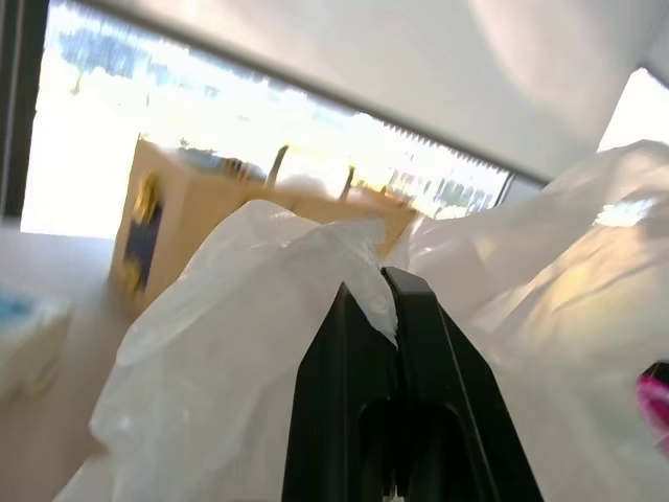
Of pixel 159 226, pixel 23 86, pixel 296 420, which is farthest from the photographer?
pixel 23 86

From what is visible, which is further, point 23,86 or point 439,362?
point 23,86

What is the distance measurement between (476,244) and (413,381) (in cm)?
7.7

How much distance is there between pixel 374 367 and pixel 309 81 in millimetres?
792

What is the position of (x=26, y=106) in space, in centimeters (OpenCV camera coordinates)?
(-41.3, -19.7, 54.7)

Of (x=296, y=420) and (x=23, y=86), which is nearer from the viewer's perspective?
(x=296, y=420)

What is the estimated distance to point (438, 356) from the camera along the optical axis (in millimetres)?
66

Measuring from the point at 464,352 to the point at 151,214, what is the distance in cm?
35.0

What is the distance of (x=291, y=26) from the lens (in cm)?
67.4

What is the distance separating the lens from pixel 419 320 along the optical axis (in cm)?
7.2

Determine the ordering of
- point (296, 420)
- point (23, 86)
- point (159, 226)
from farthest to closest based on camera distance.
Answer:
point (23, 86), point (159, 226), point (296, 420)

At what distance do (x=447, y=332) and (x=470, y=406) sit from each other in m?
0.015

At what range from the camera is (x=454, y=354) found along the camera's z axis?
6.7 centimetres

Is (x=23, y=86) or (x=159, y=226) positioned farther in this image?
(x=23, y=86)

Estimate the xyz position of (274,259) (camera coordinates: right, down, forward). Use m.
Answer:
(-0.016, 0.002, 0.112)

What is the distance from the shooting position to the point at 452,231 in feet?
0.432

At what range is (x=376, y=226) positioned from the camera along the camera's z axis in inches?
3.75

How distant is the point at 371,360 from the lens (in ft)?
0.211

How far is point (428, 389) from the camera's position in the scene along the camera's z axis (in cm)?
6.1

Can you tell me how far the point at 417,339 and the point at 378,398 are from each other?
1.3 cm

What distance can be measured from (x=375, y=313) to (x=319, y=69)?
2.520ft

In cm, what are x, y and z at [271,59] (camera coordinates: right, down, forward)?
(-11.1, -33.5, 71.1)

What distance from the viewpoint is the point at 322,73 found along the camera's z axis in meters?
0.764
